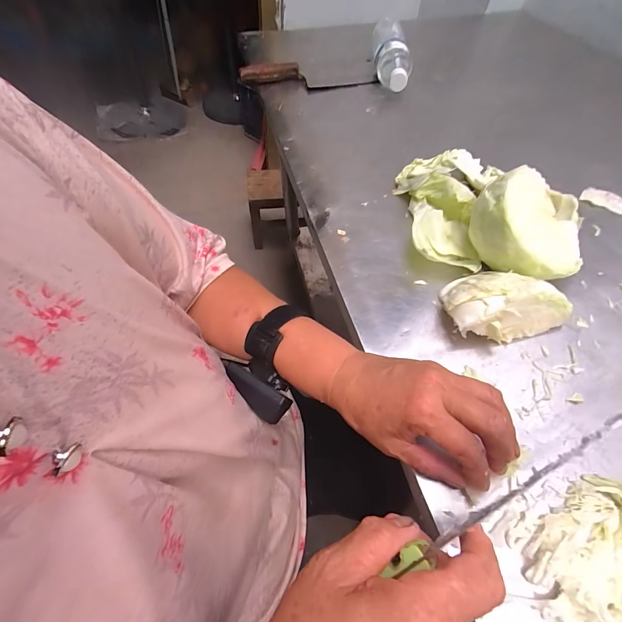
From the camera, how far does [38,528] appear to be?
0.142 m

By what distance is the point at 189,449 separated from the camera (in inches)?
8.49

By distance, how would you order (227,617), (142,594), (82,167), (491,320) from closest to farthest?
(142,594) → (82,167) → (227,617) → (491,320)

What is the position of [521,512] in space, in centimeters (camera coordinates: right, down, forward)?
(16.1, 15.5, 25.1)

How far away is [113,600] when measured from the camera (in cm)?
16.4

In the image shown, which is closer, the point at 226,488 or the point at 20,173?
the point at 20,173

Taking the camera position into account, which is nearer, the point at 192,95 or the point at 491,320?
the point at 491,320

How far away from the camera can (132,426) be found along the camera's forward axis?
18.3cm

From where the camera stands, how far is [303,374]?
284 millimetres

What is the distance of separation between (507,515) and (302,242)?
1063 millimetres

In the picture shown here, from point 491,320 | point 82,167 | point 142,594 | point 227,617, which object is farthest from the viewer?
point 491,320

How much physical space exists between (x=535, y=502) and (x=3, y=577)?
1.053ft

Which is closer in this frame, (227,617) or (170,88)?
(227,617)

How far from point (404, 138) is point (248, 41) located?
489mm

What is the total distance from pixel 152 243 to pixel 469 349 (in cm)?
30.8

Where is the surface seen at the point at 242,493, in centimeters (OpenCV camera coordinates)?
(-6.2, 16.4, 29.5)

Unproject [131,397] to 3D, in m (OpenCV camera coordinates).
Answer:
(-0.106, 0.051, 0.192)

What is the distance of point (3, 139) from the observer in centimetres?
16.8

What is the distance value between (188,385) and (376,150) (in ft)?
1.596

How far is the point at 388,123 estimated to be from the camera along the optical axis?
1.910 ft

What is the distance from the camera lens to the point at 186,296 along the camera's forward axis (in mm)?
308

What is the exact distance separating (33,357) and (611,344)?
1.556ft

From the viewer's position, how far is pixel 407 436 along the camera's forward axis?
9.55 inches
